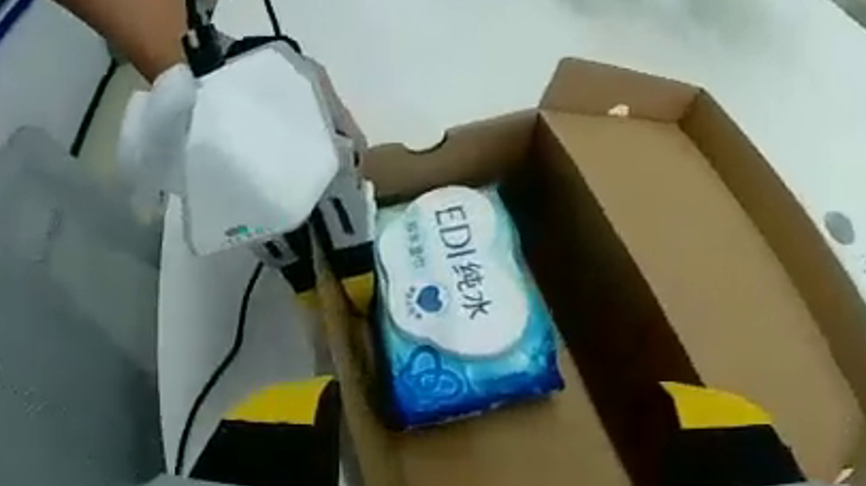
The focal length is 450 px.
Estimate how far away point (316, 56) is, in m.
0.475
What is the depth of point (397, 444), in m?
0.230
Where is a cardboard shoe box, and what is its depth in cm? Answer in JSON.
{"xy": [683, 267], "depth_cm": 22.4}
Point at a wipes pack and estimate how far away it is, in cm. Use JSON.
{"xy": [463, 325], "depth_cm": 22.2}
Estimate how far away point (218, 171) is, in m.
0.137
